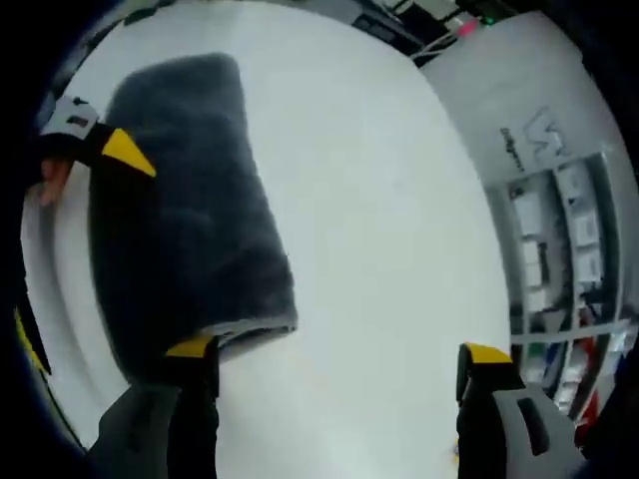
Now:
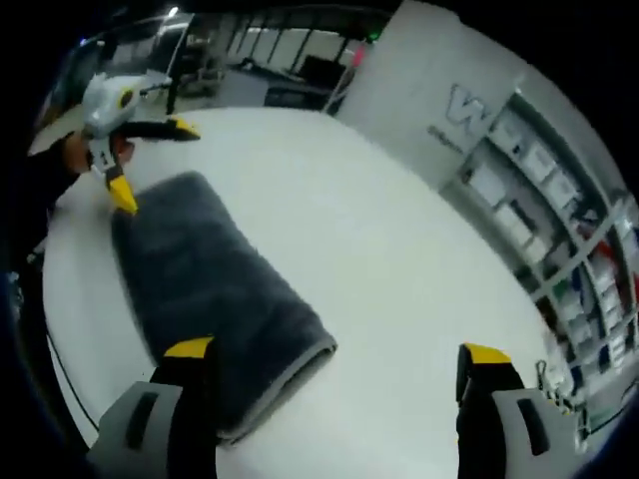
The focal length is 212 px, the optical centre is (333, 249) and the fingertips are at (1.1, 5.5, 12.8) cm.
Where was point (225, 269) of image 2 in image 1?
[209, 185]
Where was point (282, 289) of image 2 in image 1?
[263, 229]
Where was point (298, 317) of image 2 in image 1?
[267, 273]
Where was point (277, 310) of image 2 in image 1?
[247, 255]
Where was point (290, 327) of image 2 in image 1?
[251, 281]
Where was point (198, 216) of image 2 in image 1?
[207, 106]
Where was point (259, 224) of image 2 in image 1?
[278, 146]
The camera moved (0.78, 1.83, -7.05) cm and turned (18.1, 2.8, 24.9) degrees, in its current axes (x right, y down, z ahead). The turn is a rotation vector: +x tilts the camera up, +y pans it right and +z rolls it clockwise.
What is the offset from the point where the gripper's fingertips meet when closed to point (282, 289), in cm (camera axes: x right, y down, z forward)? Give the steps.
In image 1: (263, 229)
Lens distortion: small
Without the rotation = (263, 229) rotated by (-18.1, -2.8, -24.9) degrees = (261, 331)
Parallax in y = 331 − 289 = 42 px
Pixels from centre = 331 − 249 = 82 px
Depth = (focal length × move down − pixels from centre × move ahead) / parallax = (212 × 1.83 − 82 × (-7.05)) / 42 = (387.96 − (-578.1)) / 42 = 966.06 / 42 = 23.0 cm
Right of the camera ≈ -5.8 cm
Down from the camera ≈ 4.6 cm
Offset = (right, down, depth) − fingertips = (-5.8, 4.6, 23.0) − (1.1, 5.5, 12.8) = (-6.9, -0.9, 10.2) cm
Between the fingers? no
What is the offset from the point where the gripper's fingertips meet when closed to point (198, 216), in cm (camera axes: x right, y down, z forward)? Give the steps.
In image 1: (207, 106)
Lens distortion: too large to triangulate
Estimated depth ≈ 23.9 cm
Right of the camera ≈ -18.1 cm
Down from the camera ≈ -4.5 cm
Offset = (right, down, depth) − fingertips = (-18.1, -4.5, 23.9) − (1.1, 5.5, 12.8) = (-19.2, -10.0, 11.1) cm
Between the fingers? no
